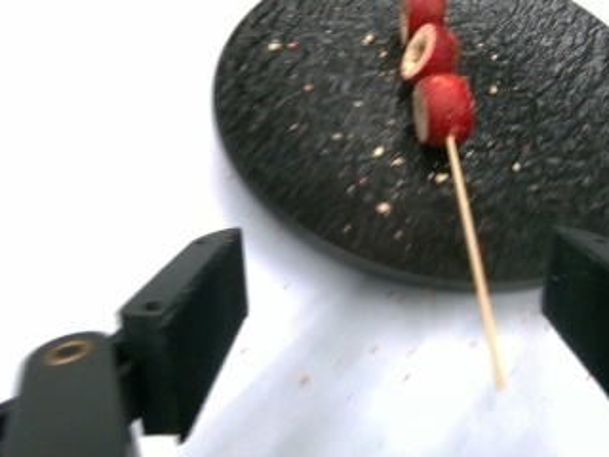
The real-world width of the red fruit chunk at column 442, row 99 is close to 2.6cm.
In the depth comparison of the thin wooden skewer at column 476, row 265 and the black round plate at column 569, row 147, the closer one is the thin wooden skewer.
